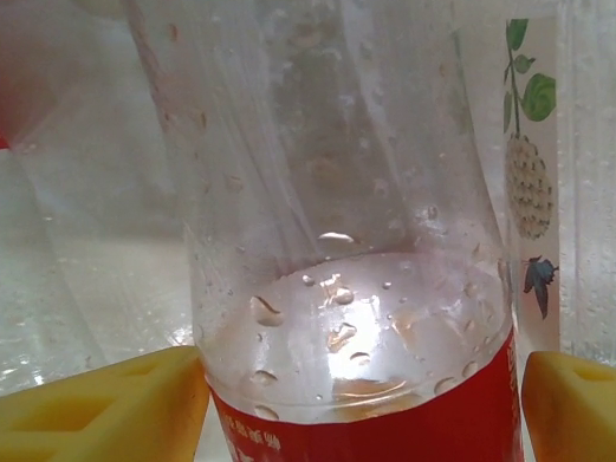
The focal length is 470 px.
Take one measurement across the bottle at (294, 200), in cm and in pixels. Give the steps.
Actual size: about 8.0 cm
Edges: (185, 218), (481, 170)
Size in the image = sqrt((481 - 185)^2 + (218 - 170)^2) = 300 px
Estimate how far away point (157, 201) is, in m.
0.119
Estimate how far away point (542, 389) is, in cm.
8.5
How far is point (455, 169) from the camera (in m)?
0.125
